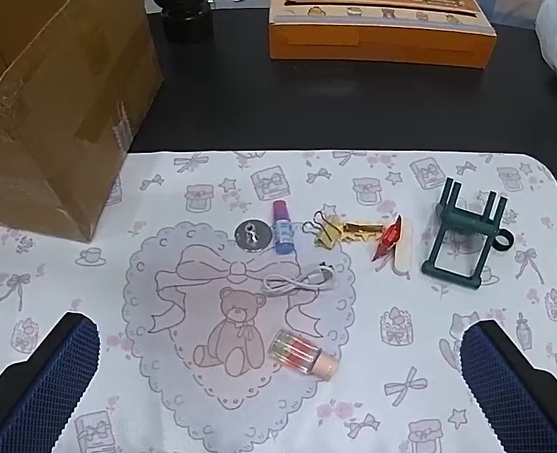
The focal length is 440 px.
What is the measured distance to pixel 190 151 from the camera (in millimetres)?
528

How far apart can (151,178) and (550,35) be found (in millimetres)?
684

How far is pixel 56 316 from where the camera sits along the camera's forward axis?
0.41m

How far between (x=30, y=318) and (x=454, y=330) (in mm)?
437

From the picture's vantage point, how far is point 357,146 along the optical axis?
1.754 ft

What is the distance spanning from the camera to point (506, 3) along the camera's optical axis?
2.642 ft

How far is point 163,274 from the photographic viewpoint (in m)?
0.44

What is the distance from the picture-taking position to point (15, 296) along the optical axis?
0.42 meters

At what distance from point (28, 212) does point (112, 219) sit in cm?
9.7

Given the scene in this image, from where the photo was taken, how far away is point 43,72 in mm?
329

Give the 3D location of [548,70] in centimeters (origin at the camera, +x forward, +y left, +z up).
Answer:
(64.1, -47.8, 27.0)

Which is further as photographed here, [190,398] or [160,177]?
[160,177]

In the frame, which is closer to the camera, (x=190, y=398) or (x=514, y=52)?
(x=190, y=398)

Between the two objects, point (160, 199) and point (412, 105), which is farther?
point (412, 105)

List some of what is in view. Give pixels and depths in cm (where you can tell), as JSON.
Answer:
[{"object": "orange carton", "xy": [380, 30], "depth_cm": 57.8}, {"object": "black table", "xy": [348, 108], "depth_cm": 56.9}, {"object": "small clear bottle", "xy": [303, 356]}, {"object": "white cable", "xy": [302, 282]}, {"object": "gold binder clip", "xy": [334, 232], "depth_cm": 46.8}, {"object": "beige stick", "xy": [403, 251], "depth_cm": 45.0}]

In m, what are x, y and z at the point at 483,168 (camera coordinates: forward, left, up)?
(0.519, -0.260, 0.071)

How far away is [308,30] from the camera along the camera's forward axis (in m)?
0.58

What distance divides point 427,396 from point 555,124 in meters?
0.46
